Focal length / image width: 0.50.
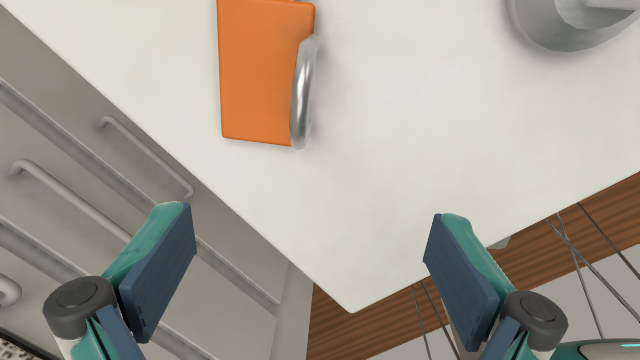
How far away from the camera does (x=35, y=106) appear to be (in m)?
0.638

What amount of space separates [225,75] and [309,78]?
3.61 inches

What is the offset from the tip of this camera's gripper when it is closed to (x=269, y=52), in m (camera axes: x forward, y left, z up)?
(0.106, 0.034, 0.115)

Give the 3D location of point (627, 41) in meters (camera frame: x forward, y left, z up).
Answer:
(0.230, -0.217, 0.098)

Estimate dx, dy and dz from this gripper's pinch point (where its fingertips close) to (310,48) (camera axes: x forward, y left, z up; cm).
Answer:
(5.9, 0.3, 10.0)

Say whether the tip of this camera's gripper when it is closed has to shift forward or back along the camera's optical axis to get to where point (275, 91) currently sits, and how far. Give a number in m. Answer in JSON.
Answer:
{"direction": "forward", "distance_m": 0.119}

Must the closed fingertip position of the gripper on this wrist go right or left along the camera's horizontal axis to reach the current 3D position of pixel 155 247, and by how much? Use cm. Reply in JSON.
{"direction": "left", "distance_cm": 4.9}

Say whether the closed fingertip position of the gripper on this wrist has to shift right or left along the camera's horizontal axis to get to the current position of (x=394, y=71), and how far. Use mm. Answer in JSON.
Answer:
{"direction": "right", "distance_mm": 60}

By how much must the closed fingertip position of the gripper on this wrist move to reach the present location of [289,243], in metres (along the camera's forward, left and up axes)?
(0.204, 0.029, -0.045)

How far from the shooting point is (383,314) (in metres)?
1.628

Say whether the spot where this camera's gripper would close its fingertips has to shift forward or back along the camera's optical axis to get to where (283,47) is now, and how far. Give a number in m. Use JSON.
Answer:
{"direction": "forward", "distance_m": 0.103}

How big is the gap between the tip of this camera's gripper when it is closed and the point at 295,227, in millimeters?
197

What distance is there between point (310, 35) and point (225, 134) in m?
0.108

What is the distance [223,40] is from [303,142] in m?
0.099

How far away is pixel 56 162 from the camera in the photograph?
607 mm

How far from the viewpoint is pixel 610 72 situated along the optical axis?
24.1 cm

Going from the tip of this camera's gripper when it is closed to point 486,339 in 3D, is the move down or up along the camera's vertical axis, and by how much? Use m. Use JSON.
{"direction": "down", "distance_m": 0.030}

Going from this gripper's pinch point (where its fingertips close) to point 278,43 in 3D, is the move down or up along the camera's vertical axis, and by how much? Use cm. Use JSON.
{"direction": "up", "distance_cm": 12.1}

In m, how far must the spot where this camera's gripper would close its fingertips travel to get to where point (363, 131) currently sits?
0.158

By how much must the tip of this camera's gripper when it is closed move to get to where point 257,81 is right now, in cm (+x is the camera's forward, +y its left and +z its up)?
(11.6, 4.5, 9.7)
